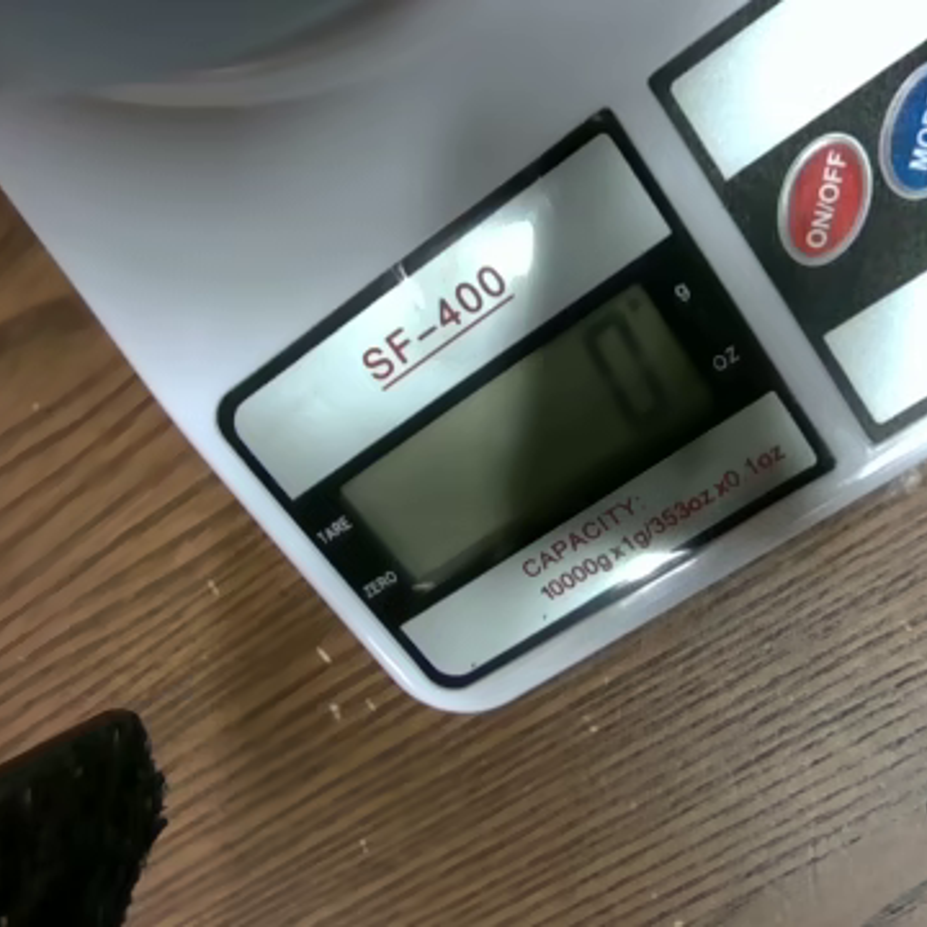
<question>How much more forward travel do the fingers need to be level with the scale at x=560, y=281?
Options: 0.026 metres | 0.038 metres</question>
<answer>0.038 metres</answer>
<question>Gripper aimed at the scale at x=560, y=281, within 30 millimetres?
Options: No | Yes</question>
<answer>No</answer>
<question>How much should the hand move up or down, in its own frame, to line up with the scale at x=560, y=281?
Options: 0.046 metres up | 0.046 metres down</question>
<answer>0.046 metres up</answer>
